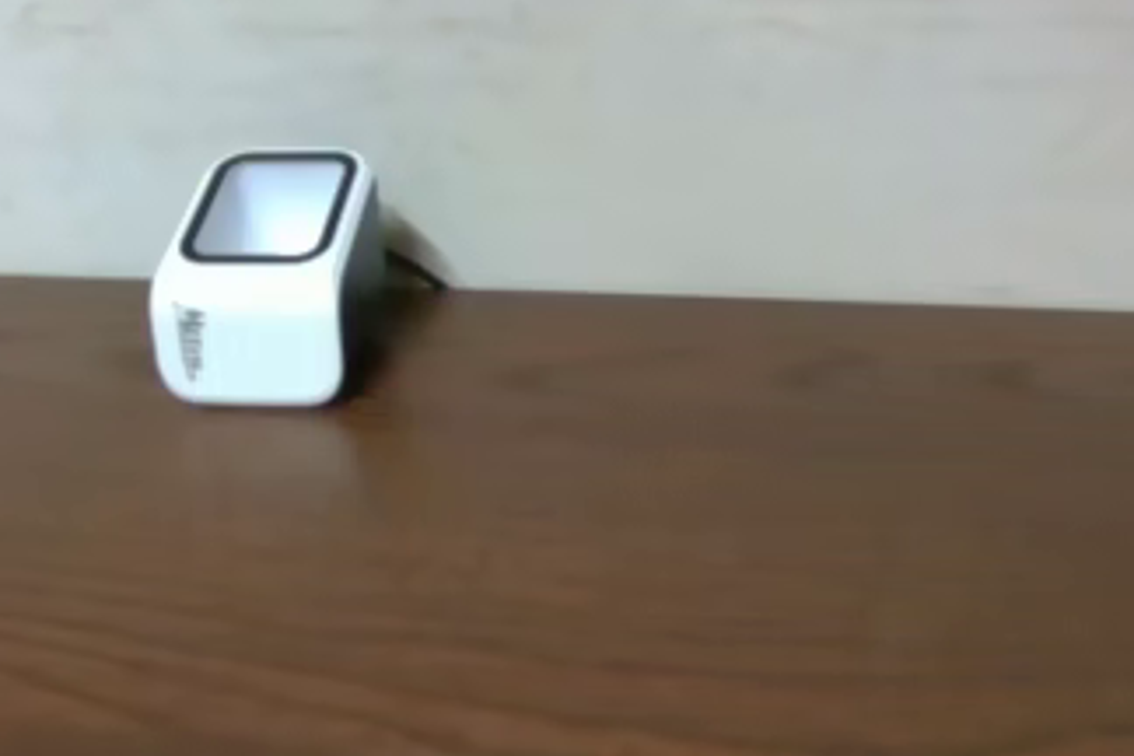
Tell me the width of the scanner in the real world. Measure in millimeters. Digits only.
103
